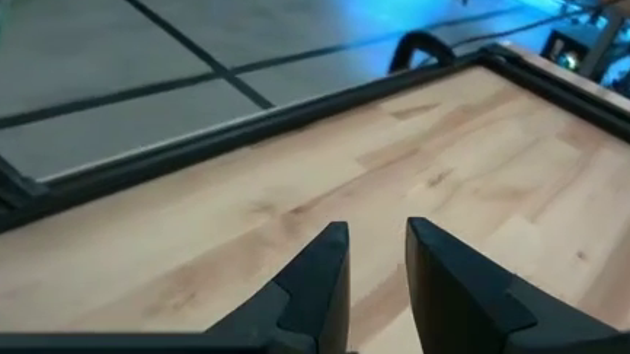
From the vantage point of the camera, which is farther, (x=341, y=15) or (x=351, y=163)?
(x=341, y=15)

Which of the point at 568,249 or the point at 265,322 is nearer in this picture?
the point at 265,322

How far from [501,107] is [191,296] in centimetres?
53.8

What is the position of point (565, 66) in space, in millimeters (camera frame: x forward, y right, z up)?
(2504, 1374, 607)

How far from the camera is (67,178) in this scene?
380 millimetres

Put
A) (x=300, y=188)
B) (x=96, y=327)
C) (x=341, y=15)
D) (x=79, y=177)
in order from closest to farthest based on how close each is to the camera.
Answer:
1. (x=96, y=327)
2. (x=79, y=177)
3. (x=300, y=188)
4. (x=341, y=15)

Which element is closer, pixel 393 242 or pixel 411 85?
pixel 393 242

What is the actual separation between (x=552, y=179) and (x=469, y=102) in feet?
0.572

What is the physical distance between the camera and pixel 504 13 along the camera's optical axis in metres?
4.290

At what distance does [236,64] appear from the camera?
2389 millimetres

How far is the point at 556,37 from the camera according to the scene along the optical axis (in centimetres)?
249.7

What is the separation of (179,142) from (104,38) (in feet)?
7.167

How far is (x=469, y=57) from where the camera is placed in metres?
0.773

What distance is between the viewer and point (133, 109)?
6.275 feet

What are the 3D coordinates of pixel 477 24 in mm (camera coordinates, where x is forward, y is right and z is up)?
(3850, 1368, 1283)

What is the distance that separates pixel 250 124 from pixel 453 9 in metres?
3.968

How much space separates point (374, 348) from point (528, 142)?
0.410 m

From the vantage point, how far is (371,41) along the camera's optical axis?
302.0 centimetres

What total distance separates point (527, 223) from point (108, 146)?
1566 millimetres

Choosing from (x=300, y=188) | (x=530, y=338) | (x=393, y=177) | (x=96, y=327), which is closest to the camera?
(x=530, y=338)

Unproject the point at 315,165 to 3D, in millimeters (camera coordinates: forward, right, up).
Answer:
(482, 0, 12)

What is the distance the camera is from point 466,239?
44.0 cm

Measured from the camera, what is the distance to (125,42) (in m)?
2.345
